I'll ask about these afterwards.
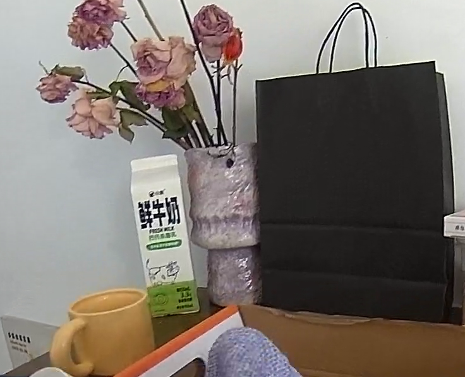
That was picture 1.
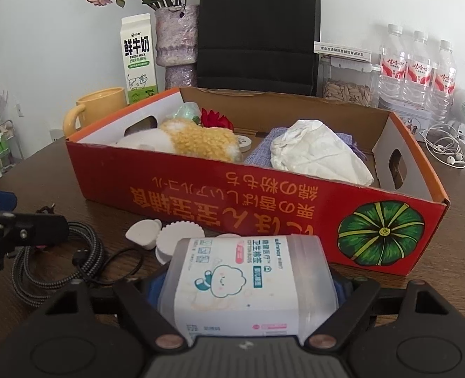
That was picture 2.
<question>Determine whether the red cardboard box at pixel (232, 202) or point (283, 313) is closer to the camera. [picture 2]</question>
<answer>Point (283, 313).</answer>
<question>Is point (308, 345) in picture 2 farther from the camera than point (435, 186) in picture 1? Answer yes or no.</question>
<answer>No.</answer>
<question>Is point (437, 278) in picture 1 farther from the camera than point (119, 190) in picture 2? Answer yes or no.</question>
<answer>Yes.</answer>
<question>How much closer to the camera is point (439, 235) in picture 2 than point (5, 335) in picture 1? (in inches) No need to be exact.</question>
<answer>42 inches.</answer>
